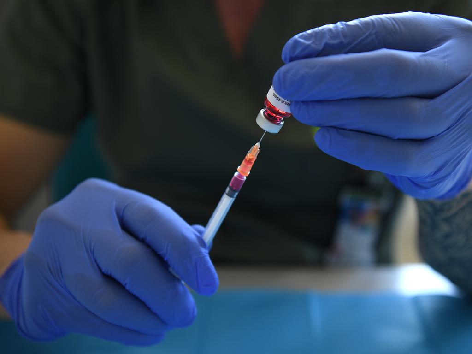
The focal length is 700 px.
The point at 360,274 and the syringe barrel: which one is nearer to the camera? syringe barrel
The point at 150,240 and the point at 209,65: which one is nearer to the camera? point at 150,240
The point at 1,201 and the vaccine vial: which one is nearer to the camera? vaccine vial
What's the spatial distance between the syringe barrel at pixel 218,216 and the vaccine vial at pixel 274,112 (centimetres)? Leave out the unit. 5.9
